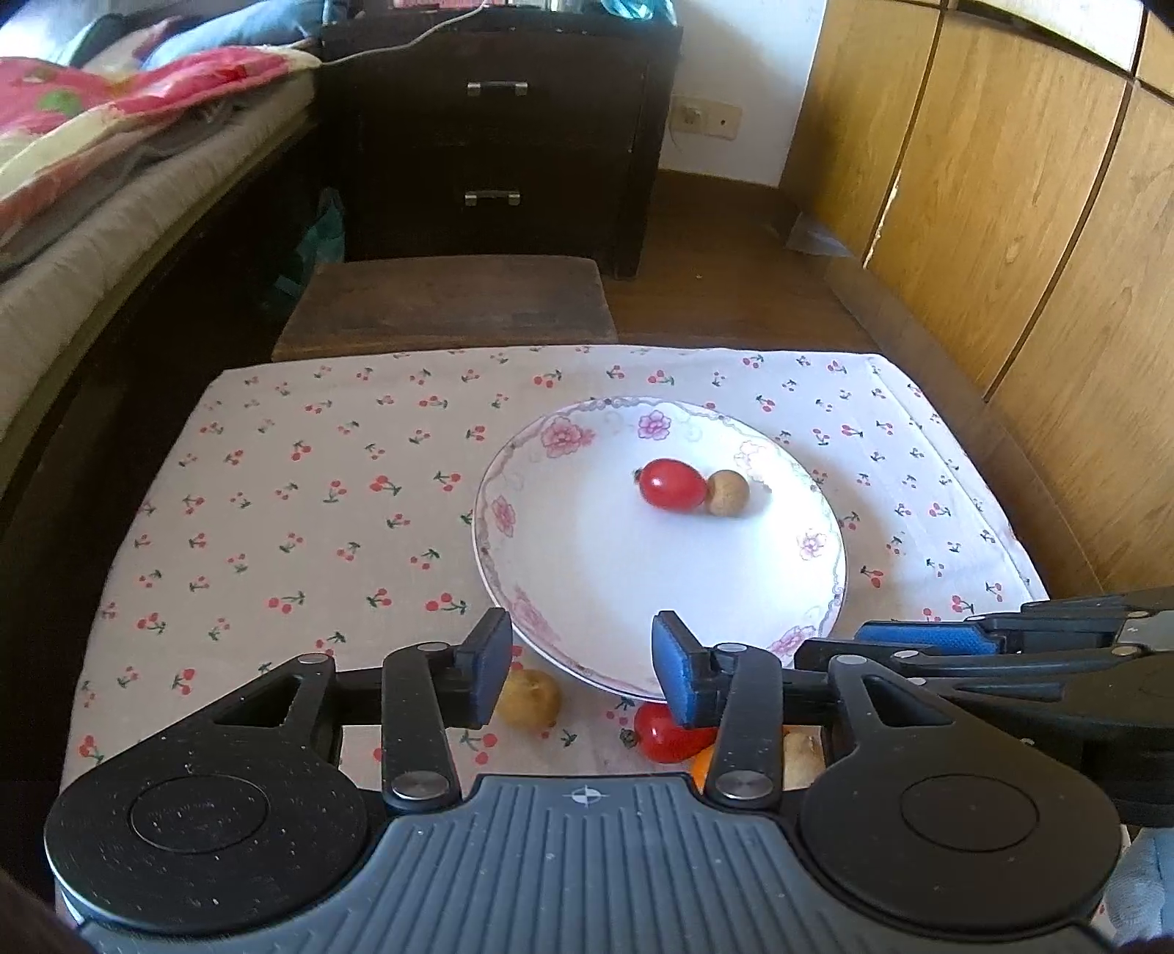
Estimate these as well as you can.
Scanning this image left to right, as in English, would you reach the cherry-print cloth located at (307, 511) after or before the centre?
before

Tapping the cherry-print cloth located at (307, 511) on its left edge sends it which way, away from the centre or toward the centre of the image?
toward the centre

